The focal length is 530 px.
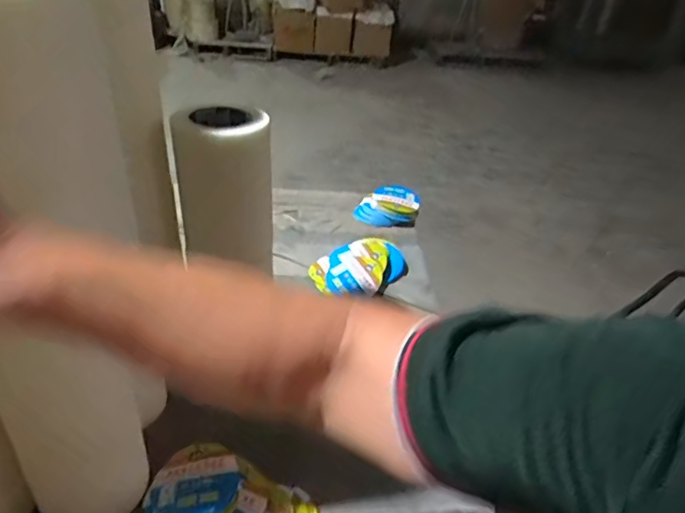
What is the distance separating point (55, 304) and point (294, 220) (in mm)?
998

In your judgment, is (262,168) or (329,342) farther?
(262,168)

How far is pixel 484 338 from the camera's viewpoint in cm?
26.4

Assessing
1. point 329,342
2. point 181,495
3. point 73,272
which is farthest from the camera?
point 181,495

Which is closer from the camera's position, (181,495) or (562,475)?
(562,475)

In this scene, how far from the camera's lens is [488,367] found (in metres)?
0.251

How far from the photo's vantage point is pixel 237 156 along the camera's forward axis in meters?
0.673

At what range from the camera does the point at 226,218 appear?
0.740 m

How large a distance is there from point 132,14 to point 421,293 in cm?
68.7

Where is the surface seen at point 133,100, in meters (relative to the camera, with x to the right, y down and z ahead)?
(-0.243, -0.181, 0.612)

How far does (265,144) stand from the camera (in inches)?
26.39

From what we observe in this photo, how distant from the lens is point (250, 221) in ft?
2.451

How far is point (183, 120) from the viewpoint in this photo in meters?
0.651

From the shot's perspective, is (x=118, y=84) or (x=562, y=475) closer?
(x=562, y=475)

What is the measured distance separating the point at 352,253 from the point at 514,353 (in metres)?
0.826

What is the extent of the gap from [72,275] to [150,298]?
0.037m

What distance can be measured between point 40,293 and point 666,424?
0.271 m

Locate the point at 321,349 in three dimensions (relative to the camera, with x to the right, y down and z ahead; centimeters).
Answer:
(-1.2, 5.2, 29.2)

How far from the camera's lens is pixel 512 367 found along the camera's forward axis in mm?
247

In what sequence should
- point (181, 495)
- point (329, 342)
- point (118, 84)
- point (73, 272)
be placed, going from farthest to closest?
point (181, 495) > point (118, 84) > point (329, 342) > point (73, 272)

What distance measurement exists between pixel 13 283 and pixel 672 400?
28.2 cm

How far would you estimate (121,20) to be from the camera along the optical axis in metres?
0.578

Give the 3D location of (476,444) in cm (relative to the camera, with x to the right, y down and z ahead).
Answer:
(6.0, 8.4, 23.5)
